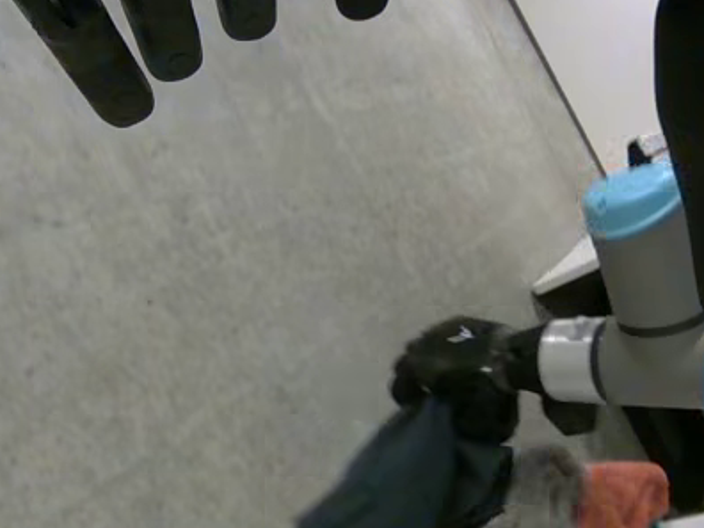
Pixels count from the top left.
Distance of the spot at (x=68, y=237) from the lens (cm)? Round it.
Its depth is about 72 cm.
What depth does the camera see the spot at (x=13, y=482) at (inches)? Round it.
Looks like 23 in.
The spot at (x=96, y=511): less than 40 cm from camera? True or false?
False.
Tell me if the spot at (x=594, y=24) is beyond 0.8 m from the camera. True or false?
True.
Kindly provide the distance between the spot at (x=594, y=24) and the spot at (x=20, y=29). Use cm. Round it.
About 145 cm apart.
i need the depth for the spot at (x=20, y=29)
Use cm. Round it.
About 77 cm from the camera.
